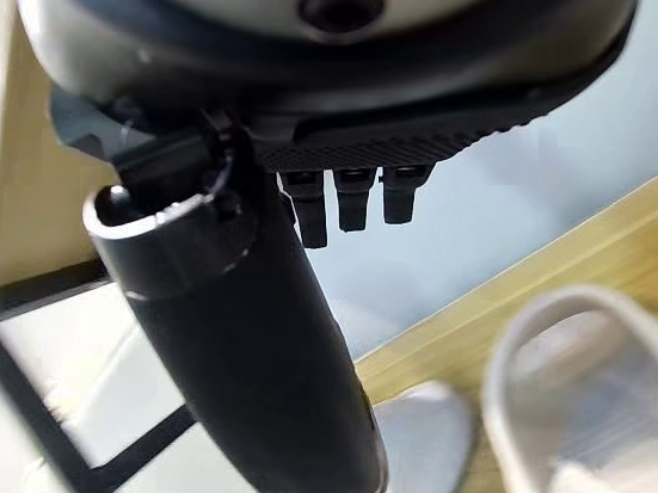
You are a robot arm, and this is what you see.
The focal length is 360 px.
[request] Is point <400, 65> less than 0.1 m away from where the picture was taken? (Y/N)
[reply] Y
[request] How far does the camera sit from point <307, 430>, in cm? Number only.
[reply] 7.7
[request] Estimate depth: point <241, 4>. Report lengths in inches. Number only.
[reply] 1.6
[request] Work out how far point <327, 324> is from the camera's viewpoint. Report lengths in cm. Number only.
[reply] 7.8
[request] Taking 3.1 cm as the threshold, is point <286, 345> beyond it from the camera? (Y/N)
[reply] Y
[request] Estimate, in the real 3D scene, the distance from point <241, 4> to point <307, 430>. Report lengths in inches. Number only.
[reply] 3.0
